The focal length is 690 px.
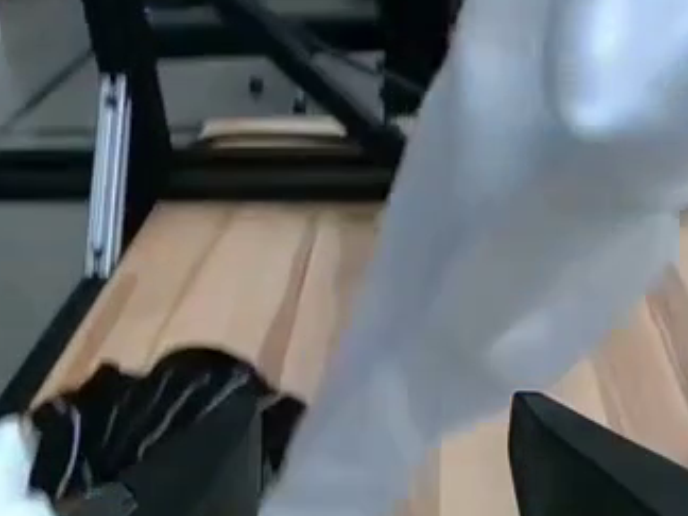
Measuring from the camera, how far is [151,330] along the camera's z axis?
434mm

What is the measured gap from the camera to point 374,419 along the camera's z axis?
5.92 inches

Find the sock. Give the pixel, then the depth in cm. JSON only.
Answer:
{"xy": [476, 283], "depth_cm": 12.6}

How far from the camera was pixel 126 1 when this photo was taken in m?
0.49

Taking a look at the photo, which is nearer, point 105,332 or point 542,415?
point 542,415

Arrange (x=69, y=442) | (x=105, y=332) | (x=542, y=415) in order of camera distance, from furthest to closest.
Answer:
(x=105, y=332) > (x=69, y=442) > (x=542, y=415)

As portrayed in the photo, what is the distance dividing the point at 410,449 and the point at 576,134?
80 mm

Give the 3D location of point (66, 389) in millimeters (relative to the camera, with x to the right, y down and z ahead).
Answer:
(-153, 73, 370)

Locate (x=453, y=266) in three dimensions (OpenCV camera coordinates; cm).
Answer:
(2.0, 0.2, 12.6)

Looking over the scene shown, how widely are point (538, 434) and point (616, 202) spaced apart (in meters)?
0.04

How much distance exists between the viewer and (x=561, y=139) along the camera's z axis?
0.350 ft

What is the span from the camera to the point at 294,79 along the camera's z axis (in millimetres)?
517

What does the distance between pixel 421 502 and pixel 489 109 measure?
0.24 metres

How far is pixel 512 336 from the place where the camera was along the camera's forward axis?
13.2 cm

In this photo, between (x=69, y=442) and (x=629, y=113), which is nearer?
(x=629, y=113)

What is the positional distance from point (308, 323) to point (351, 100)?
0.604 feet

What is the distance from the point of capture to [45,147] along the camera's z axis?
2.033 ft

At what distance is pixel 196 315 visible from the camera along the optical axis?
0.45 meters
